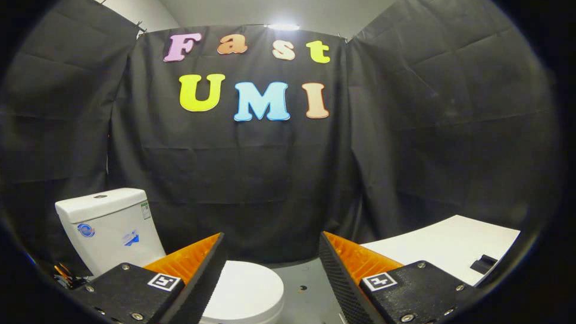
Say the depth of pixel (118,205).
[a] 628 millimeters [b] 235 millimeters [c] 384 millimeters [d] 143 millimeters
c
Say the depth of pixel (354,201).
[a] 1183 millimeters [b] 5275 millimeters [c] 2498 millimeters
a
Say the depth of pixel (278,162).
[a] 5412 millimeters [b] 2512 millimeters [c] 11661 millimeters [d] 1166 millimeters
d
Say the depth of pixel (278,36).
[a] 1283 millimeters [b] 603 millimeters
a
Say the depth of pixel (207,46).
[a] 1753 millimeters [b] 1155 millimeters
b
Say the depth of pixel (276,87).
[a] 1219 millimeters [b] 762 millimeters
a
